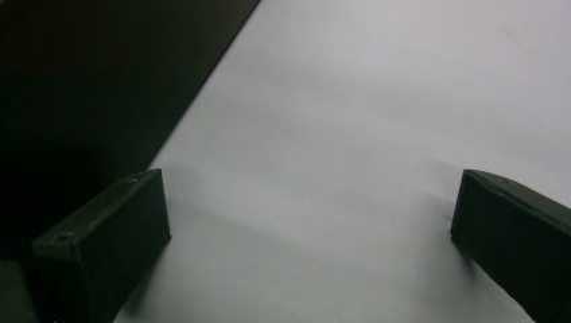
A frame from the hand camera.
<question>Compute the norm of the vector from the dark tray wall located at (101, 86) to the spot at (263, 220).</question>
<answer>roughly 7.1 cm</answer>
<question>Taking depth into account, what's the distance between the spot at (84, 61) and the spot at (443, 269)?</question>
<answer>roughly 13.1 cm</answer>
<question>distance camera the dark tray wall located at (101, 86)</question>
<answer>roughly 8.9 cm</answer>
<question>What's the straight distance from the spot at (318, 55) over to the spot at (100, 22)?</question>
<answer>roughly 10.1 cm</answer>
